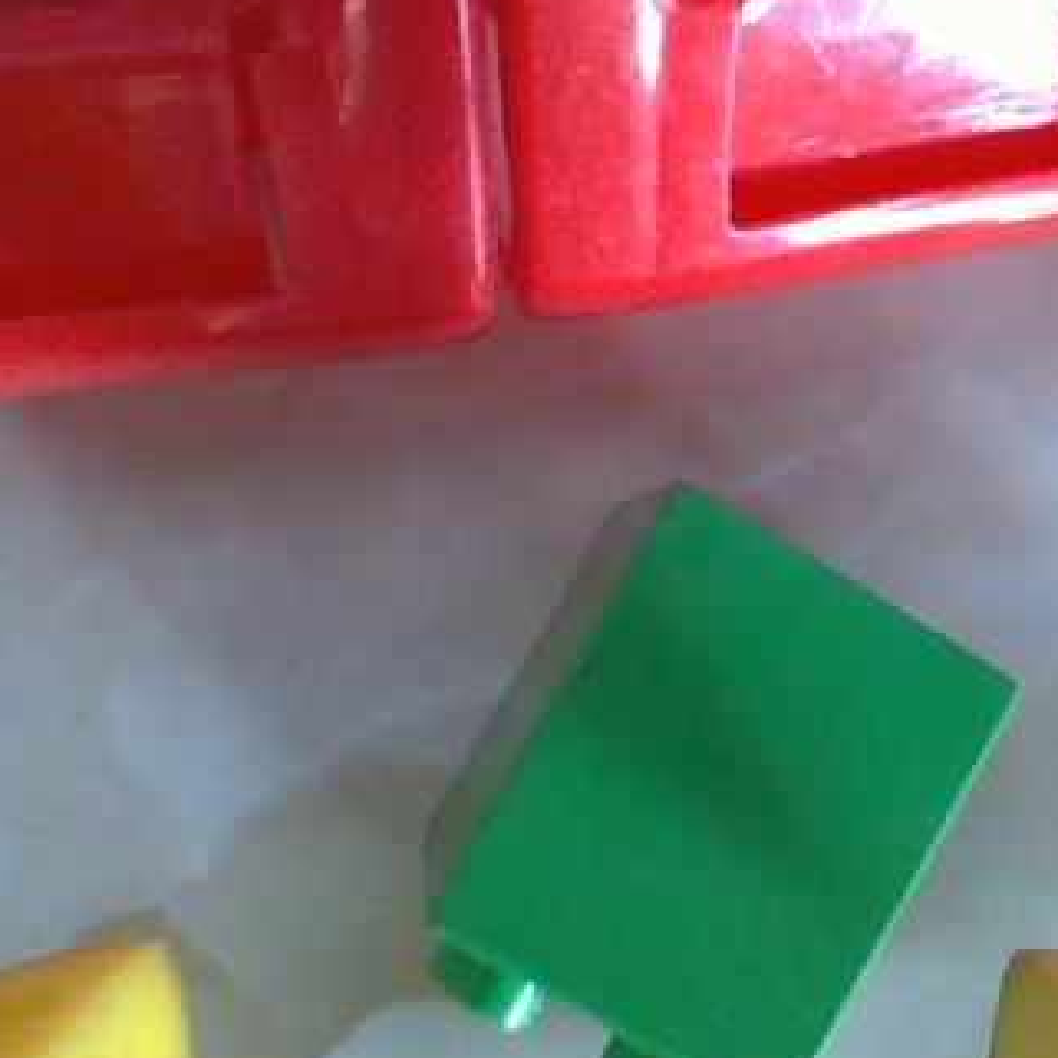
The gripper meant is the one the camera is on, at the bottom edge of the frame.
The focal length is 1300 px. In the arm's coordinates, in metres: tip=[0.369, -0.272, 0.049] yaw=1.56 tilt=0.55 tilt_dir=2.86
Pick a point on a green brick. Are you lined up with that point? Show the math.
Green brick: at (720, 792)
Spot straight below the gripper: (589, 1006)
Error right in the image ≈ 0.009 m
Error up in the image ≈ 0.015 m
Image right, in the arm's axes = (cos(yaw), sin(yaw)) = (cos(1.56), sin(1.56)) = (0.011, 1.000)
Image up, in the arm's axes = (-sin(yaw), cos(yaw)) = (-1.000, 0.011)
Move = error right × image right + error up × image up = 0.009 × (0.011, 1.000) + 0.015 × (-1.000, 0.011) = (-0.015, 0.009) m
Goal = tip + move = (0.369, -0.272) + (-0.015, 0.009) = (0.354, -0.263) m
Distance to move = √((-0.015)² + 0.009²) = 0.017 m
Lined up (within 0.02 m)? 0.017 < 0.02, so yes
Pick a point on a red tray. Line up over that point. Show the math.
Red tray: at (585, 133)
Spot straight below the gripper: (589, 1006)
Error right in the image ≈ -0.004 m
Error up in the image ≈ 0.061 m
Image right, in the arm's axes = (cos(yaw), sin(yaw)) = (cos(1.56), sin(1.56)) = (0.011, 1.000)
Image up, in the arm's axes = (-sin(yaw), cos(yaw)) = (-1.000, 0.011)
Move = error right × image right + error up × image up = -0.004 × (0.011, 1.000) + 0.061 × (-1.000, 0.011) = (-0.061, -0.003) m
Goal = tip + move = (0.369, -0.272) + (-0.061, -0.003) = (0.308, -0.275) m
Distance to move = √((-0.061)² + (-0.003)²) = 0.061 m
Lined up already (within 0.02 m)? 0.061 ≥ 0.02, so no
